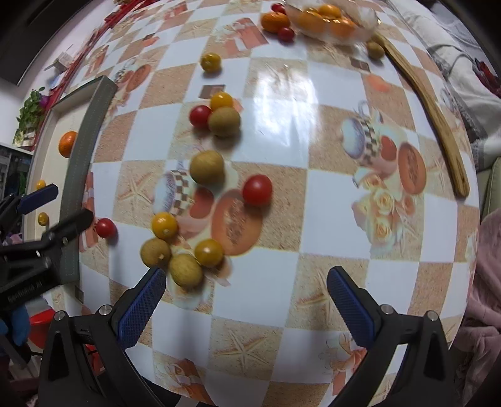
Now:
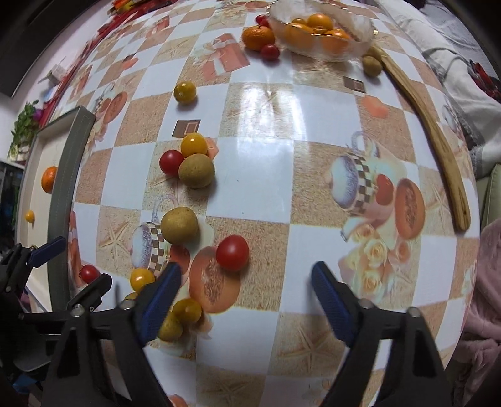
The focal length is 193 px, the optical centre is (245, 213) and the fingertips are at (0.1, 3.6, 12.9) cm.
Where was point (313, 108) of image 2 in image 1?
[324, 79]
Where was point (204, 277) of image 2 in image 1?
[227, 218]
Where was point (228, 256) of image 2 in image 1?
[254, 192]
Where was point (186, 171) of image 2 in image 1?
[216, 118]
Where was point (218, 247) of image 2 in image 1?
[244, 185]
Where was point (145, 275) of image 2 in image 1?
[168, 218]
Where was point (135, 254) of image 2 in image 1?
[156, 202]
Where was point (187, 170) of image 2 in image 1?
[217, 118]
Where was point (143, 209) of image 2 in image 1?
[168, 159]
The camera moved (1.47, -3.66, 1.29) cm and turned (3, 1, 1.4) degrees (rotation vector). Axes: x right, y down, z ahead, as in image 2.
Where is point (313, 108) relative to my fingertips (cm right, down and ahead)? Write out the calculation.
Match in image 1: (324, 79)
Lens distortion: too large to triangulate
Estimated depth ≈ 14.5 cm
Right of the camera ≈ 6.0 cm
Down from the camera ≈ -9.3 cm
Offset = (right, down, depth) - fingertips = (6.0, -9.3, 14.5) - (0.1, 3.6, 12.9) = (5.9, -12.9, 1.6) cm
Between the fingers? no
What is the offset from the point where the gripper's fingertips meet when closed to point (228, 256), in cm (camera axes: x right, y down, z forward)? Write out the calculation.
Match in image 1: (254, 192)
Lens distortion: small
Without the rotation = (254, 192) rotated by (-3, -1, -1.4) degrees = (250, 202)
Shift in y = 202 - 256 = -54 px
Pixels from centre = 202 - 213 = -11 px
Depth = (focal length * move down - pixels from centre * move ahead) / shift = (193 * (-3.66) - (-11) * 1.29) / (-54) = (-706.38 - (-14.19)) / (-54) = -692.19 / (-54) = 12.8 cm
Right of the camera = (x - centre x) * depth / focal length = (228 - 245) * 12.8 / 193 = -1.1 cm
Down from the camera = (y - centre y) * depth / focal length = (256 - 213) * 12.8 / 193 = 2.9 cm
Offset = (right, down, depth) - fingertips = (-1.1, 2.9, 12.8) - (0.1, 3.6, 12.9) = (-1.2, -0.7, -0.1) cm
Between the fingers? yes
